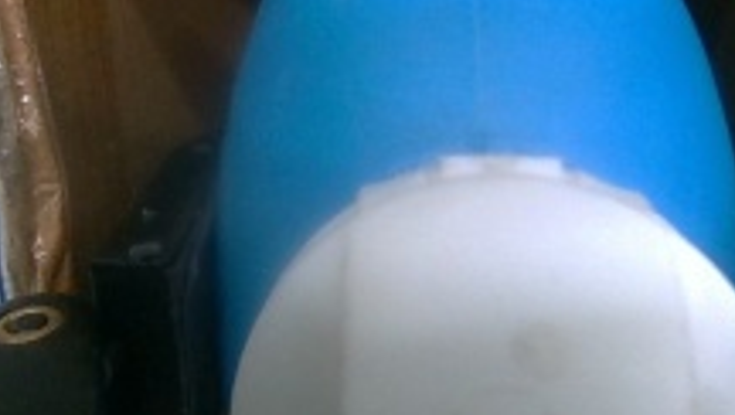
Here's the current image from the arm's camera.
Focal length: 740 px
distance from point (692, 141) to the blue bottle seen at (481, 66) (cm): 2
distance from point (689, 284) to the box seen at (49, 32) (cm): 6
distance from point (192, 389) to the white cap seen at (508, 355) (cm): 3
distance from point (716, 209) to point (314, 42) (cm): 4
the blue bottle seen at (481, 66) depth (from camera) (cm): 6
